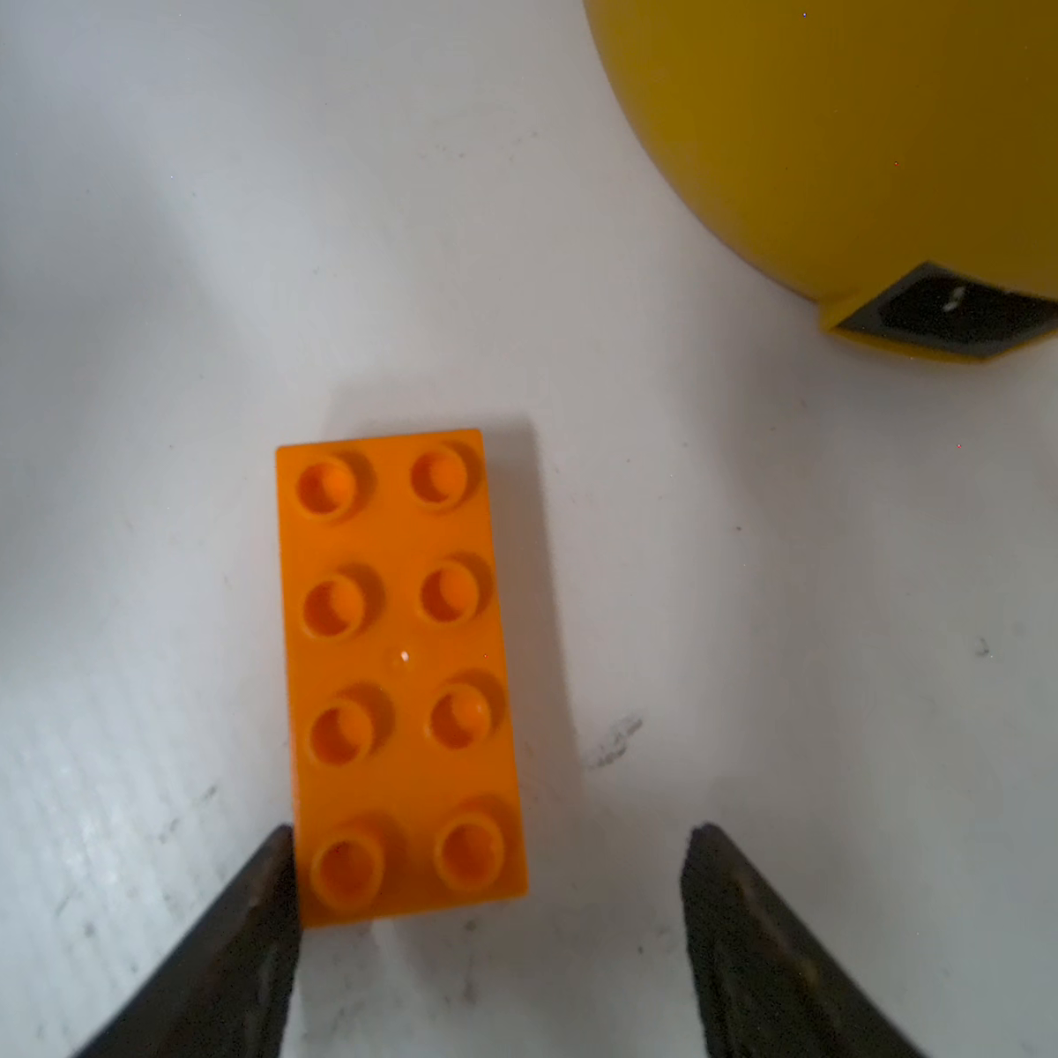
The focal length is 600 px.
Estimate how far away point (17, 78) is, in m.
0.12
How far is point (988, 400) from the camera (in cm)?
12.1
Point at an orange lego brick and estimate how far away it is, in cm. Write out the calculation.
Pixel: (405, 667)
Edges: (288, 688), (506, 666)
Span in pixels = √((506 − 288)² + (688 − 666)²) = 219 px
Physical span ≈ 3.1 cm
Depth = focal length × physical span ÷ span in pixels = 600 × 3.1 ÷ 219 = 8.5 cm
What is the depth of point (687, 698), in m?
0.11
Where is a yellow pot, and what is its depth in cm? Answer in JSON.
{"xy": [934, 138], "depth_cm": 7.7}
